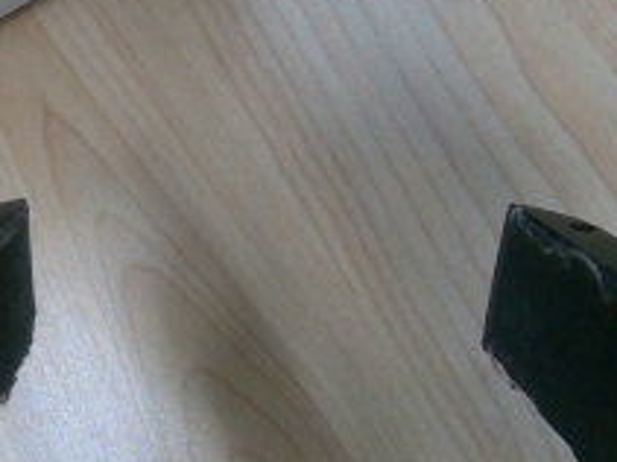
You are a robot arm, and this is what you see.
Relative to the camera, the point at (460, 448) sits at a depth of 15.9 centimetres.
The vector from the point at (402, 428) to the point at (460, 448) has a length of 1.4 centimetres.
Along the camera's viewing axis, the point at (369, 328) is 16.0 centimetres out.
